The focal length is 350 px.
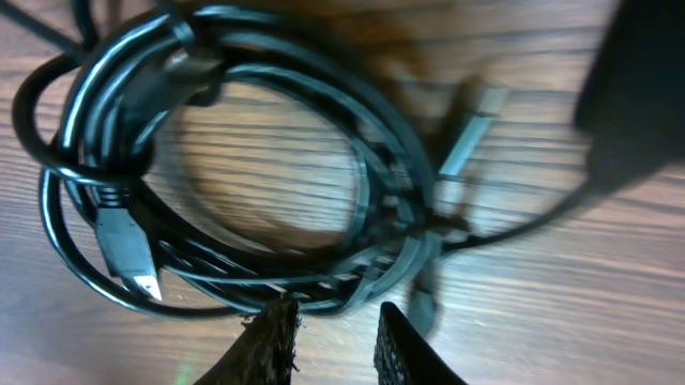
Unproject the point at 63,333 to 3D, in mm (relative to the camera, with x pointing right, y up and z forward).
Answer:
(-220, -114, 275)

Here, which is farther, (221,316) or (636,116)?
(221,316)

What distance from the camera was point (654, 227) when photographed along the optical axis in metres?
0.109

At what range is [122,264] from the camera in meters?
0.115

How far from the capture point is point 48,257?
0.206 meters

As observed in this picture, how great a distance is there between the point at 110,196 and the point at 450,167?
0.338ft

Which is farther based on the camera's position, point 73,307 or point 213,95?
point 73,307

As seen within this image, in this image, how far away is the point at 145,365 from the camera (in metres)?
0.278

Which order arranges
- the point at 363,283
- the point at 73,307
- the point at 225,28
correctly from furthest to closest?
the point at 73,307 → the point at 363,283 → the point at 225,28

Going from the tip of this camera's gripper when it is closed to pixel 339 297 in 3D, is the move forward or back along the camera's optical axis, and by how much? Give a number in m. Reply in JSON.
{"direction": "forward", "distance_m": 0.047}

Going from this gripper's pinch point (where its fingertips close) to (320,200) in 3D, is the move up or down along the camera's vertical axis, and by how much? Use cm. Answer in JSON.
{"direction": "up", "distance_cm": 3.1}

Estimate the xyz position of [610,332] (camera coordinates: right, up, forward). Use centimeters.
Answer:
(11.1, -5.8, 14.1)

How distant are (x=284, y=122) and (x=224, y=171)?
3.6 cm

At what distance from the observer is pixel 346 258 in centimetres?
13.3

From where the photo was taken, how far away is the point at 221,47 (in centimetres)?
9.0

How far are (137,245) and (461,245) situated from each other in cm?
11.3

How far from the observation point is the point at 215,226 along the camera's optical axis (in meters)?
0.155

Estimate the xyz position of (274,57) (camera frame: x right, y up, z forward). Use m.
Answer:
(-0.017, 0.036, 0.092)

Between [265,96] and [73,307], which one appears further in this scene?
[73,307]

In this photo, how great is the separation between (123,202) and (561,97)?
128 mm

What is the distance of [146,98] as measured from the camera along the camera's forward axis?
91 millimetres

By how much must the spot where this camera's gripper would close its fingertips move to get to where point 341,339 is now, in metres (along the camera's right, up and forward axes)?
(0.002, -0.047, 0.095)

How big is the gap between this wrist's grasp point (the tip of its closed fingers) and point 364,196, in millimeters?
41

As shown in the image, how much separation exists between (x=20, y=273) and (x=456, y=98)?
0.286 metres

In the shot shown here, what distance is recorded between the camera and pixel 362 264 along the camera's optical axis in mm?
130

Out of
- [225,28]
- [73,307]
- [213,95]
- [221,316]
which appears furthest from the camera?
[73,307]

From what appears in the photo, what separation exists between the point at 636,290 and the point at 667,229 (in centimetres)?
3.0
